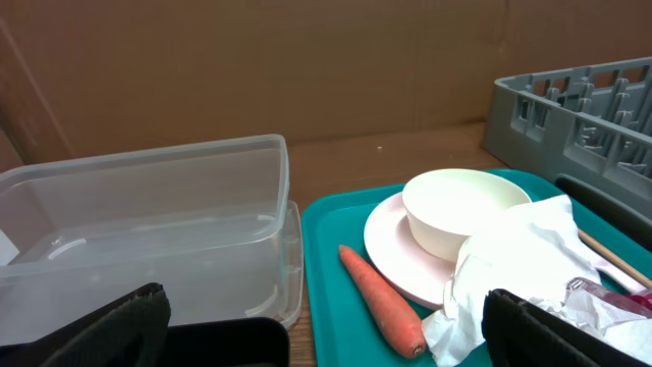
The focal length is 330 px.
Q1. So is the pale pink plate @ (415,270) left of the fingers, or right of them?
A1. right

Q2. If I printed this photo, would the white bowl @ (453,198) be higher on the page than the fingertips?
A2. Yes.

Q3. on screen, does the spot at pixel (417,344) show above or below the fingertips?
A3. In the photo, the spot at pixel (417,344) is below the fingertips.

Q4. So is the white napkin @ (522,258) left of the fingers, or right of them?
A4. right

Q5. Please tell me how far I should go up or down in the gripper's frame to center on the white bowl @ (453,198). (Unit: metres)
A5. In gripper coordinates, the vertical correction needed to align with the white bowl @ (453,198) is 0.087 m down.

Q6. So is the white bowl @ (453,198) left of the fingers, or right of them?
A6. right

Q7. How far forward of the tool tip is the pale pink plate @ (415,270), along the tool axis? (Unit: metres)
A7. I'd say 0.171 m.

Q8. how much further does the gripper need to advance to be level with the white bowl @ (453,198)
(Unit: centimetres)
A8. 22.3 cm from the fingertips.

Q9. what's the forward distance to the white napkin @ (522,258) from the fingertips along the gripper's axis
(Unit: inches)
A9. Something like 5.0 in.

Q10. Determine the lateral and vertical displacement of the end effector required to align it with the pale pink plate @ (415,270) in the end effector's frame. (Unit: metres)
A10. The gripper should go 0.083 m to the right and 0.135 m down.

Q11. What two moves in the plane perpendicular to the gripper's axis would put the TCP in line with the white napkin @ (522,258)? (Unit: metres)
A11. To line the gripper up with the white napkin @ (522,258) in its own frame, it should move 0.147 m to the right and 0.085 m down.

